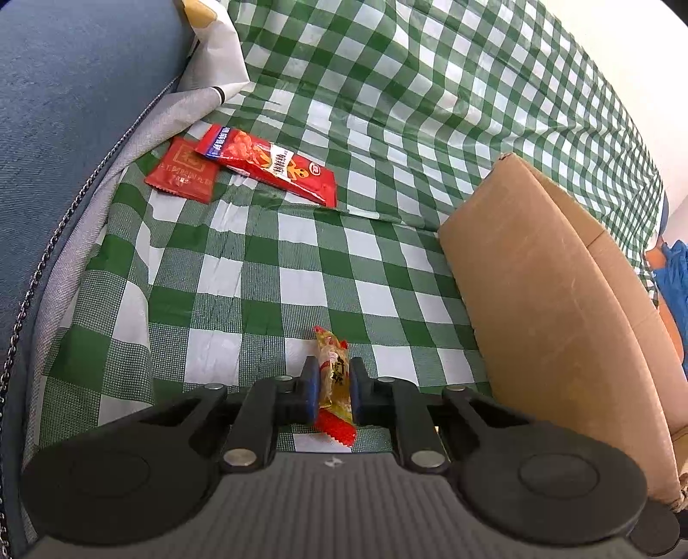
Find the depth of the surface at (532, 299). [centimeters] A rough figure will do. About 22 centimeters.
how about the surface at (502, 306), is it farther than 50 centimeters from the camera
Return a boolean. False
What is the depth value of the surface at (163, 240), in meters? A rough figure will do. About 0.20 meters.
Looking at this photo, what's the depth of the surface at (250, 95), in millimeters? About 373 millimeters.
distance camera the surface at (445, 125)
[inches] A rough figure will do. About 19 inches.
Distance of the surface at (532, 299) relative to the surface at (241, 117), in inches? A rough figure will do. About 14 inches.
